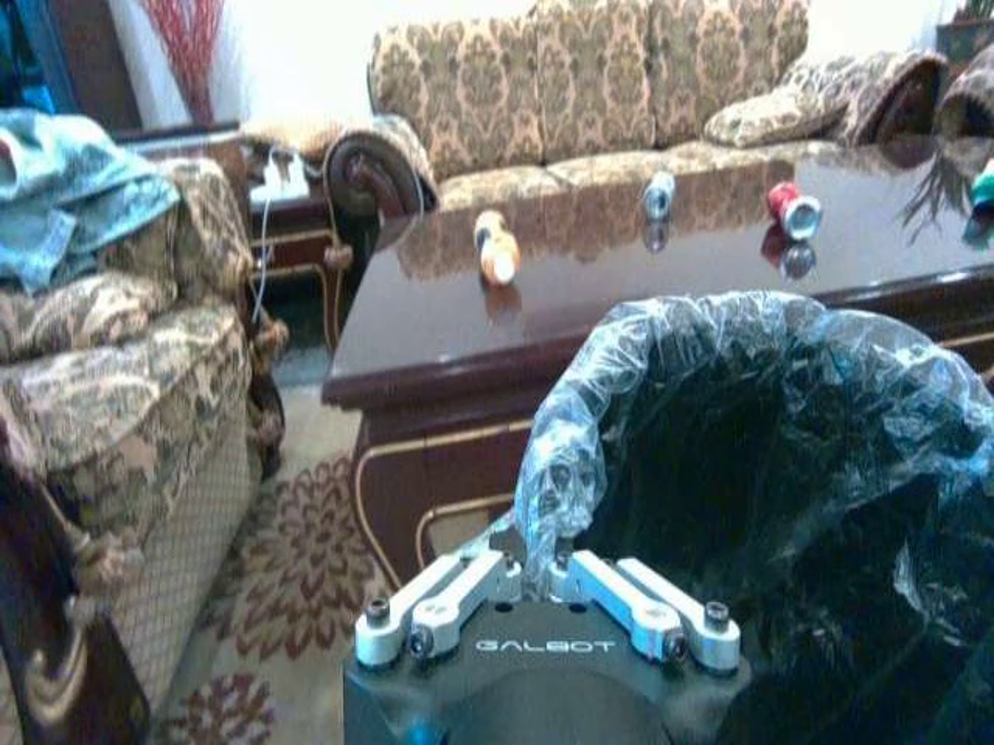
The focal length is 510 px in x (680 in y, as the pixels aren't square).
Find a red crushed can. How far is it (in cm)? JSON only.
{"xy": [795, 213], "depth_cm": 87.3}
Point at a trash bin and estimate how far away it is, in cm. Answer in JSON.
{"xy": [785, 450], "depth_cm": 26.4}
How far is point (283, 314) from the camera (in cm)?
202.6
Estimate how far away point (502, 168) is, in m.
2.295
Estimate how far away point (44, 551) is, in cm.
66.0
